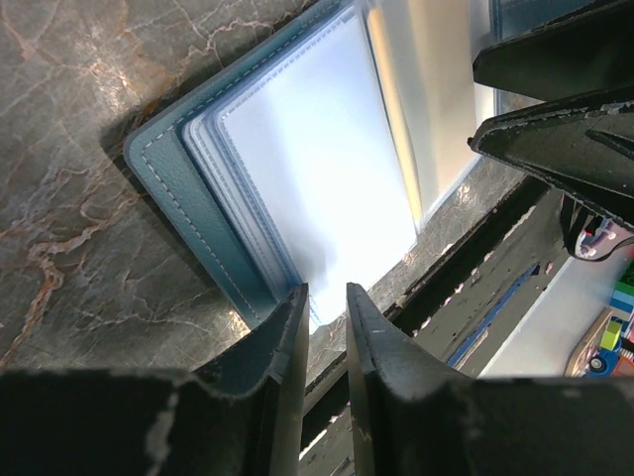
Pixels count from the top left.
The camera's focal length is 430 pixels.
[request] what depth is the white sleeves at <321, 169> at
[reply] ~0.132 meters
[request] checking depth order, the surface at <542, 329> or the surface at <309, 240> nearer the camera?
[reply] the surface at <309, 240>
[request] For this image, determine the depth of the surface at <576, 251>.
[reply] ~0.365 meters
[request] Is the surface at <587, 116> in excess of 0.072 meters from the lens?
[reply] yes
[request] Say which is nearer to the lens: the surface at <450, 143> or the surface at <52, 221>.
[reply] the surface at <52, 221>
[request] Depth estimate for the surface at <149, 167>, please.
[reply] ~0.100 meters
